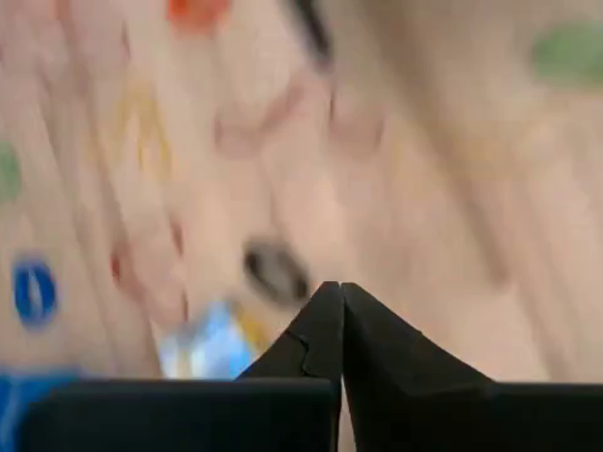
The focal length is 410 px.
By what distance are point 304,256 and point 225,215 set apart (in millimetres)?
72

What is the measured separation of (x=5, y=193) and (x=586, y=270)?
479 millimetres

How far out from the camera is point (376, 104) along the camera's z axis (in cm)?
29.1

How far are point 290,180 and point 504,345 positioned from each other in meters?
0.188

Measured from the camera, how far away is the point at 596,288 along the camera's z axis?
0.835 feet

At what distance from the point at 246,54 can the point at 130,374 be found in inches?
11.08

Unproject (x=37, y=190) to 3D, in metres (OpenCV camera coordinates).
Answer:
(-0.241, -0.033, 0.370)

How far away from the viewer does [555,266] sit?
0.855ft

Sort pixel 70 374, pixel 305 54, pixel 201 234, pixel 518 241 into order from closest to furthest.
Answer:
pixel 518 241
pixel 305 54
pixel 201 234
pixel 70 374

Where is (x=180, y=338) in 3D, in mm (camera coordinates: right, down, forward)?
(-99, 92, 332)

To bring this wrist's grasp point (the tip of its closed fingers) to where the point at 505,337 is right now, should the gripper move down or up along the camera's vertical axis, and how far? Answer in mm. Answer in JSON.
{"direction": "down", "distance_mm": 55}

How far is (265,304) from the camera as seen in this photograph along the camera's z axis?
31.2 cm

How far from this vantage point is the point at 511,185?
0.268 meters

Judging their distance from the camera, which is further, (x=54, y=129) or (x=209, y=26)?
(x=54, y=129)

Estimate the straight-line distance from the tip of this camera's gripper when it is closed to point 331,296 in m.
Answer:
0.016

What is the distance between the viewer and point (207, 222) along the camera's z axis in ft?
1.067

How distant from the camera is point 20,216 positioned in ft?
1.231

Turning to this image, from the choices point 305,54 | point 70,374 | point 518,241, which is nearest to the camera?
point 518,241

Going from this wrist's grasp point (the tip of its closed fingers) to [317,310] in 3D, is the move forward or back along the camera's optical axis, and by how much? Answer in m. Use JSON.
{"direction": "back", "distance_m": 0.023}

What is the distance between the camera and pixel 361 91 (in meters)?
0.293

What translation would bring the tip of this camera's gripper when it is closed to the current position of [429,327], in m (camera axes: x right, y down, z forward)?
(0.077, 0.051, 0.173)

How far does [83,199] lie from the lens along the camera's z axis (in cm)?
35.7

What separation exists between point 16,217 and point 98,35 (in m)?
0.182

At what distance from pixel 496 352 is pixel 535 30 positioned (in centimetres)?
21.5

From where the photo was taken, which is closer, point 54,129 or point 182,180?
point 182,180

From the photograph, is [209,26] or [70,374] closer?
[209,26]

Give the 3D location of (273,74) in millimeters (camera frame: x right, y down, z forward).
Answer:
(-22, -115, 311)
